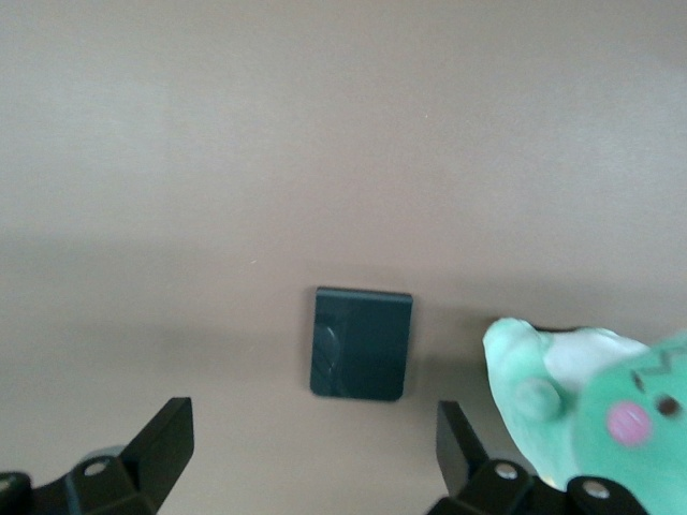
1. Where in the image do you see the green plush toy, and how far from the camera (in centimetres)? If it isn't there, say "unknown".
x=581, y=396, 21cm
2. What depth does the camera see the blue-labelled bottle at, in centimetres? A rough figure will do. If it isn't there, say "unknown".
unknown
